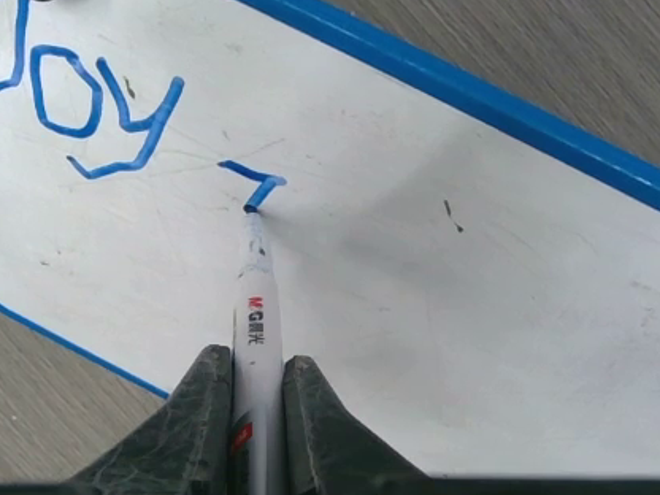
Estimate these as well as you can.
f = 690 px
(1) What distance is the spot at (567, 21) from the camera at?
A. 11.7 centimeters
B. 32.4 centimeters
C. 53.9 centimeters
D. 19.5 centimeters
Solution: B. 32.4 centimeters
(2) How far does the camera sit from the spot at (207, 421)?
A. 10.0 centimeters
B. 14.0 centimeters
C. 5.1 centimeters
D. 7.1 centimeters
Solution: A. 10.0 centimeters
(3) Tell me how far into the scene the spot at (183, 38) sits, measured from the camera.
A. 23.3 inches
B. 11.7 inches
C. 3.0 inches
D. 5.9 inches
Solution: D. 5.9 inches
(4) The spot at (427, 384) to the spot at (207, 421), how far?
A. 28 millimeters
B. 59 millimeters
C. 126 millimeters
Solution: C. 126 millimeters
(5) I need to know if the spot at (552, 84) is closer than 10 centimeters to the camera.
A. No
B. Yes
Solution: A. No
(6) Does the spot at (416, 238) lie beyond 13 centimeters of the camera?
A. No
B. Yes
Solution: B. Yes
